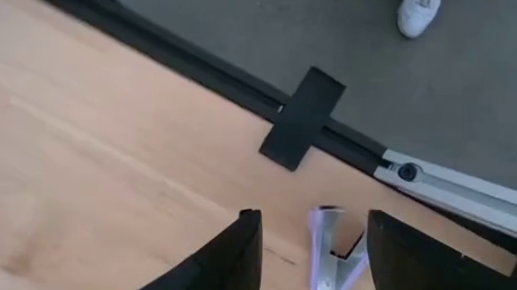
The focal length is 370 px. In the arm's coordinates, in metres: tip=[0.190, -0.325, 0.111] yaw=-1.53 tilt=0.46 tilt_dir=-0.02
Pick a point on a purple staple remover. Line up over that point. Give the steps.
Purple staple remover: at (338, 270)
Where the gripper would land: (296, 218)
Offset right in the picture ≈ 0.023 m
Offset up in the picture ≈ -0.030 m
Picture right, in the arm's axes = (cos(yaw), sin(yaw)) = (cos(-1.53), sin(-1.53)) = (0.041, -0.999)
Picture up, in the arm's axes = (-sin(yaw), cos(yaw)) = (0.999, 0.041)
Move = offset right × picture right + offset up × picture up = 0.023 × (0.041, -0.999) + (-0.030) × (0.999, 0.041) = (-0.029, -0.024) m
Goal = tip + move = (0.190, -0.325) + (-0.029, -0.024) = (0.161, -0.349) m
Length of the move = √((-0.029)² + (-0.024)²) = 0.038 m
Lined up already (within 0.02 m)? 0.038 ≥ 0.02, so no
